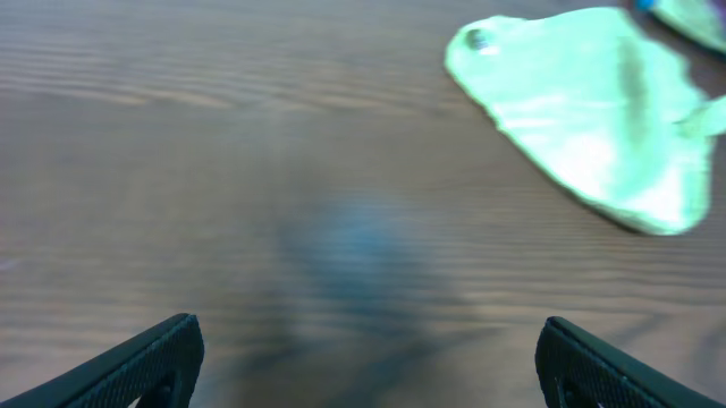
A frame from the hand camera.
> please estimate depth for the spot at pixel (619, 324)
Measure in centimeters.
22.7 cm.
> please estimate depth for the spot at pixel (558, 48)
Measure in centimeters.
40.6 cm.
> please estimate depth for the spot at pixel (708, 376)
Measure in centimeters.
21.6 cm.
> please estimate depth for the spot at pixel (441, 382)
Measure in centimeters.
19.3 cm.
